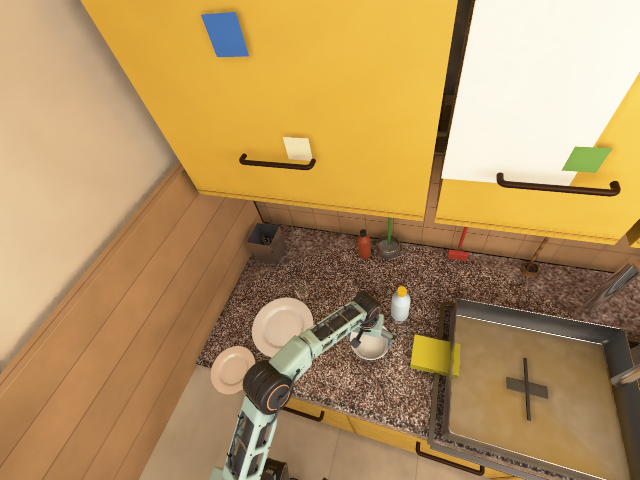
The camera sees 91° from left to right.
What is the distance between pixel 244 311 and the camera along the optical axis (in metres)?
1.399

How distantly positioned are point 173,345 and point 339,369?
615 mm

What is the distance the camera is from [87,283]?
82.7 cm

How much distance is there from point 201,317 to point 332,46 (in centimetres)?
108.7

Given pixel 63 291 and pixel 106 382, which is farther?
pixel 106 382

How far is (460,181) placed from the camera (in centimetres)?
76.2

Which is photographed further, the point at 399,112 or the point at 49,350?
the point at 49,350

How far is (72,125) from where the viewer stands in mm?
813

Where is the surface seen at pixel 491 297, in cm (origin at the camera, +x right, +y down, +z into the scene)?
(68.6, 23.0, 126.8)

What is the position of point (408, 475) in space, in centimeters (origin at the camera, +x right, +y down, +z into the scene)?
(47.6, 126.7, 170.6)

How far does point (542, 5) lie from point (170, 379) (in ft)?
4.627

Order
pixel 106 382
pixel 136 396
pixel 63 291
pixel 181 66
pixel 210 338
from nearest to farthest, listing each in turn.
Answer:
pixel 181 66 → pixel 63 291 → pixel 106 382 → pixel 136 396 → pixel 210 338

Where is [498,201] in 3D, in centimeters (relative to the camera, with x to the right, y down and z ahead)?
(43.7, -9.4, 77.6)

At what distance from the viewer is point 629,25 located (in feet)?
1.500

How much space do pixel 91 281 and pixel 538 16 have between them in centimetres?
108.7

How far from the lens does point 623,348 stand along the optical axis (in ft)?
3.263

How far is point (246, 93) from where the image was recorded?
0.746 meters

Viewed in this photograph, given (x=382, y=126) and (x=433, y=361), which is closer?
(x=382, y=126)

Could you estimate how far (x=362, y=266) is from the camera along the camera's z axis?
1.448 meters

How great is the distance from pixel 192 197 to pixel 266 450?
823 millimetres

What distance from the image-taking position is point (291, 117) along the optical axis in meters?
0.762

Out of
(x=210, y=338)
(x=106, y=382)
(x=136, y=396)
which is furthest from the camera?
(x=210, y=338)

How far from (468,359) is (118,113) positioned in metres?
1.391
